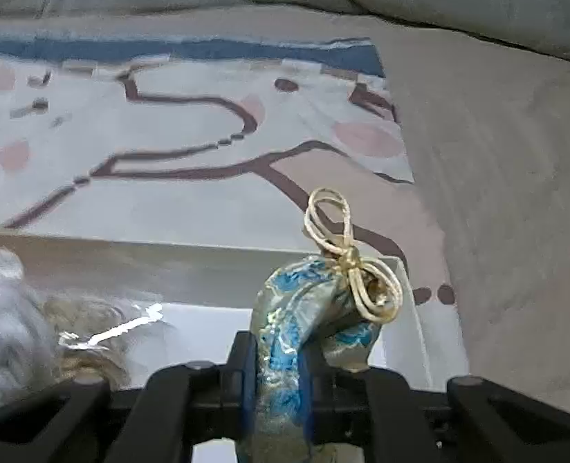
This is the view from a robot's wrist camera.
Does the spot at pixel (309, 70) or the white box at (416, 325) sit farther from the camera? Answer: spot at pixel (309, 70)
Does the blue-and-gold brocade pouch at (283, 338) or the bear-print blanket at (63, 125) sit farther from the camera? Answer: bear-print blanket
Does the spot at pixel (407, 156) or the spot at pixel (68, 41) sit farther from the camera? Answer: spot at pixel (68, 41)
Does the spot at pixel (409, 430) or the spot at pixel (198, 264) sit farther from the camera? Answer: spot at pixel (198, 264)
Could you tell me how far apart the bear-print blanket at (63, 125) and the white box at (416, 325) really are? Measure in metres. A rough figure will do. Leave out the unit. Answer: 0.35
